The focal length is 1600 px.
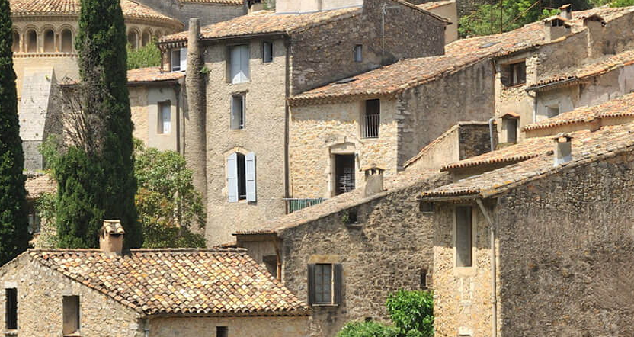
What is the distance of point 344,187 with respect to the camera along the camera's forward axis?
5081cm

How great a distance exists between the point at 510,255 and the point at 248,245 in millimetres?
12934

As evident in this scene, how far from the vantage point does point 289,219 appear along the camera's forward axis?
1803 inches

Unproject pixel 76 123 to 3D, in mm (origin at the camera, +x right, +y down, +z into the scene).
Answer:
(-7290, -1374, 48659)

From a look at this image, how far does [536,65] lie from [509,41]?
4124 mm

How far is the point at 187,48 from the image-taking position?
5673cm

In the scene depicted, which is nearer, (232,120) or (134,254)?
(134,254)

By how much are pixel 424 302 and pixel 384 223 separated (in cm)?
379

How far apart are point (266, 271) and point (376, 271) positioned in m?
5.72

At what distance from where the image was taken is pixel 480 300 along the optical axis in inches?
1371

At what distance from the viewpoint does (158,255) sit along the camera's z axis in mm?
39917

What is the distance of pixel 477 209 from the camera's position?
3489 centimetres

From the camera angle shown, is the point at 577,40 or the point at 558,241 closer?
the point at 558,241

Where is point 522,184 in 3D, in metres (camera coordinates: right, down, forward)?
(4.39, 0.33, 34.24)

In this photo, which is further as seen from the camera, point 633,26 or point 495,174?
point 633,26

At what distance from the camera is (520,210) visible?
34.3 meters

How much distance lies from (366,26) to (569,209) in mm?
20498

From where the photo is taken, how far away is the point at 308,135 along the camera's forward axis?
51707 mm

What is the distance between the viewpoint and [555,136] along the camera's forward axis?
40.6 meters

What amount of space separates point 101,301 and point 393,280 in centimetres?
1053

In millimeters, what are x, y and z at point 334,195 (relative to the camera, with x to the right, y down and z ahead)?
(567, 856, 50711)
